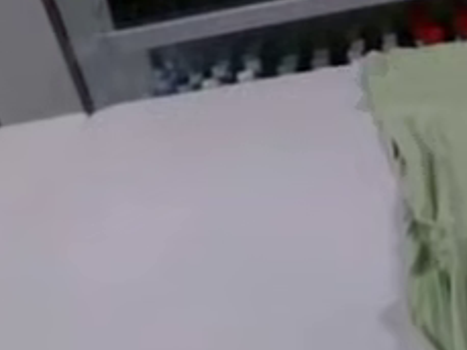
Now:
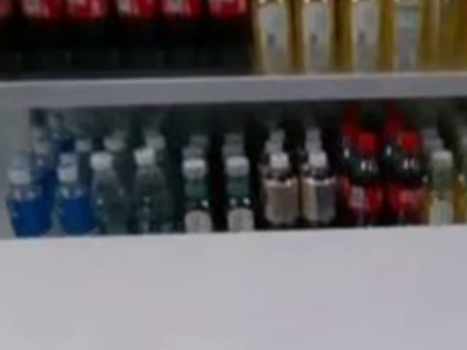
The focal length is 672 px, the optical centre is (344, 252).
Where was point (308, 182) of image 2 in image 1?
hidden
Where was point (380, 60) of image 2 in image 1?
out of view
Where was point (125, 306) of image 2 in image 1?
[218, 122]
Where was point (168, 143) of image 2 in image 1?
[264, 64]
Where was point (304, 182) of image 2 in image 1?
hidden
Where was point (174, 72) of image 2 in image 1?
out of view
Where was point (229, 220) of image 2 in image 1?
hidden
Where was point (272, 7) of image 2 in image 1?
out of view
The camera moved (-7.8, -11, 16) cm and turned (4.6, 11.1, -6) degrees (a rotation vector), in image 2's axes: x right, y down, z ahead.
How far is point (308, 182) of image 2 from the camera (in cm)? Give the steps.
Same point in image 1: hidden, so can't triangulate
Depth by eye ~ 116.2 cm
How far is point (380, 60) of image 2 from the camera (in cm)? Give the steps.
Same point in image 1: out of view, so can't triangulate
Depth by eye ~ 111.1 cm
